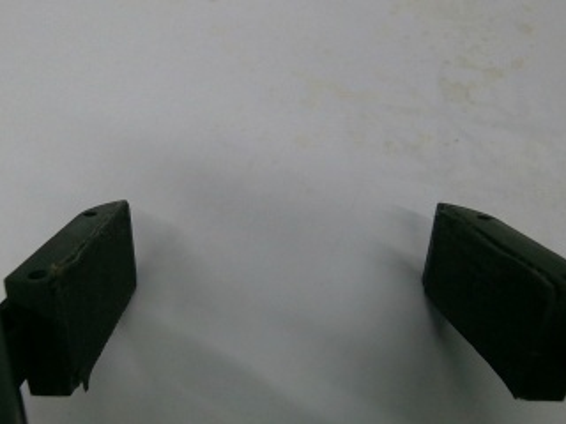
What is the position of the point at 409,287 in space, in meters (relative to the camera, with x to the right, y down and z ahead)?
(0.033, 0.020, 0.105)

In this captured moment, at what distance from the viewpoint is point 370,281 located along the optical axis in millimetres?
104

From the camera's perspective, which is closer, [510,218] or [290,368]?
[290,368]

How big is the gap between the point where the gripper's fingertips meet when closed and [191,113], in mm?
52

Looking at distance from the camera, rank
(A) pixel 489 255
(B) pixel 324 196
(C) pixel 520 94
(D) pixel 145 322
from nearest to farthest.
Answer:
(A) pixel 489 255, (D) pixel 145 322, (B) pixel 324 196, (C) pixel 520 94

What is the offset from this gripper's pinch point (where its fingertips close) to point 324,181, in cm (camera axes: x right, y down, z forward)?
(1.4, -1.8, 0.5)

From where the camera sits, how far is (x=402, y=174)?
12.1cm

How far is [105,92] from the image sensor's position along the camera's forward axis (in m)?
0.13

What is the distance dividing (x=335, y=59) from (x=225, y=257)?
0.09m

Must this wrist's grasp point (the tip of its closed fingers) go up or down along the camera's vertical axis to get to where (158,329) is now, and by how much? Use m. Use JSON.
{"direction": "down", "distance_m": 0.021}

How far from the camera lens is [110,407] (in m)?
0.09

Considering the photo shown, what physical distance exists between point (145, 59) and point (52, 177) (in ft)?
0.18

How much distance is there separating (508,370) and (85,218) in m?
0.08

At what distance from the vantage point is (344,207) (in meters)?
0.11

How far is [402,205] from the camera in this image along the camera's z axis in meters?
0.12

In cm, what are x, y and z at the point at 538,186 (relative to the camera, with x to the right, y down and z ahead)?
(7.7, -0.8, 12.3)

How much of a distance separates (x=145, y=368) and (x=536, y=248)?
0.279 ft

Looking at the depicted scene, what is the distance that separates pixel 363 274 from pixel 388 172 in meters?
0.04

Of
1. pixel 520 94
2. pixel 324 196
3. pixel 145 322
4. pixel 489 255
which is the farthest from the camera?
pixel 520 94

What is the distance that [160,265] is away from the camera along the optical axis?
10.1cm

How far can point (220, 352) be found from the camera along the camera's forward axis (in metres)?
0.09

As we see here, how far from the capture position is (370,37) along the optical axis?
0.489ft

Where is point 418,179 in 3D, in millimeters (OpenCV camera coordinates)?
(41, -10, 121)

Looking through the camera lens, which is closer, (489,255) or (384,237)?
(489,255)

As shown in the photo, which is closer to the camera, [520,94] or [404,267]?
[404,267]

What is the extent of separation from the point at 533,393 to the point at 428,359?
3.1 cm

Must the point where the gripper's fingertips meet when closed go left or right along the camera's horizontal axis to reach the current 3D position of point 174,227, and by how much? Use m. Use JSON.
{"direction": "left", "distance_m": 0.029}
